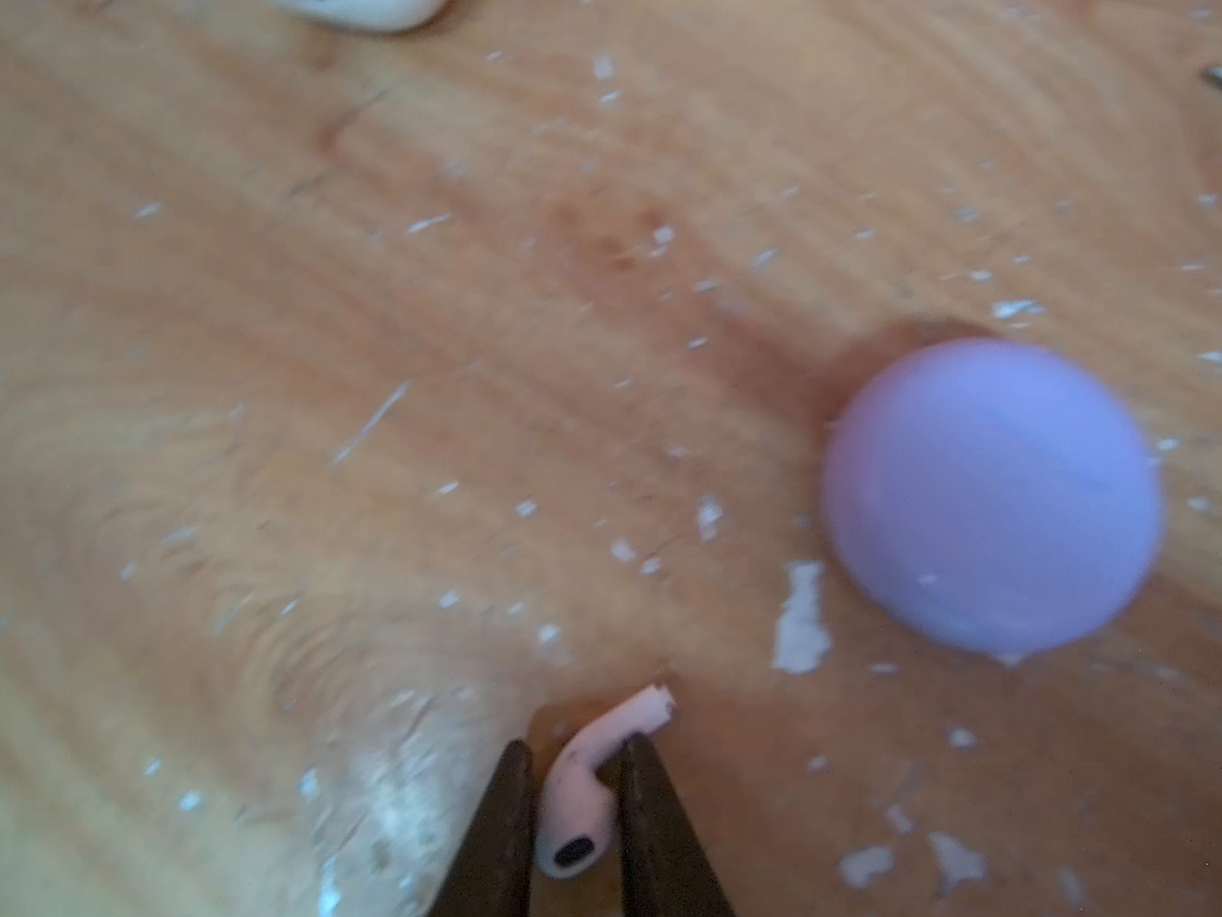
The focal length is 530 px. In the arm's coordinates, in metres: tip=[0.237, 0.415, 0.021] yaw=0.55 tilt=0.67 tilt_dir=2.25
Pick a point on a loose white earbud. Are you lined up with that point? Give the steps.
Loose white earbud: pixel (576, 807)
Going straight down, the gripper lands at: (572, 761)
Error right in the image: about 0.001 m
Error up in the image: about -0.006 m
Image right, in the arm's axes = (cos(yaw), sin(yaw)) = (cos(0.55), sin(0.55)) = (0.853, 0.523)
Image up, in the arm's axes = (-sin(yaw), cos(yaw)) = (-0.523, 0.853)
Move = error right * image right + error up * image up = 0.001 * (0.853, 0.523) + (-0.006) * (-0.523, 0.853) = (0.004, -0.005) m
Target = tip + move = (0.237, 0.415) + (0.004, -0.005) = (0.241, 0.410) m
Length of the move = sqrt(0.004^2 + (-0.005)^2) = 0.006 m
Lined up (within 0.02 m)? 0.006 < 0.02, so yes
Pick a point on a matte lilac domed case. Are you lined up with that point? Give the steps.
Matte lilac domed case: pixel (993, 494)
Going straight down, the gripper lands at: (572, 761)
Error right in the image: about 0.068 m
Error up in the image: about 0.043 m
Image right, in the arm's axes = (cos(yaw), sin(yaw)) = (cos(0.55), sin(0.55)) = (0.853, 0.523)
Image up, in the arm's axes = (-sin(yaw), cos(yaw)) = (-0.523, 0.853)
Move = error right * image right + error up * image up = 0.068 * (0.853, 0.523) + 0.043 * (-0.523, 0.853) = (0.036, 0.072) m
Target = tip + move = (0.237, 0.415) + (0.036, 0.072) = (0.273, 0.487) m
Length of the move = sqrt(0.036^2 + 0.072^2) = 0.080 m
Lined up (within 0.02 m)? 0.080 >= 0.02, so no
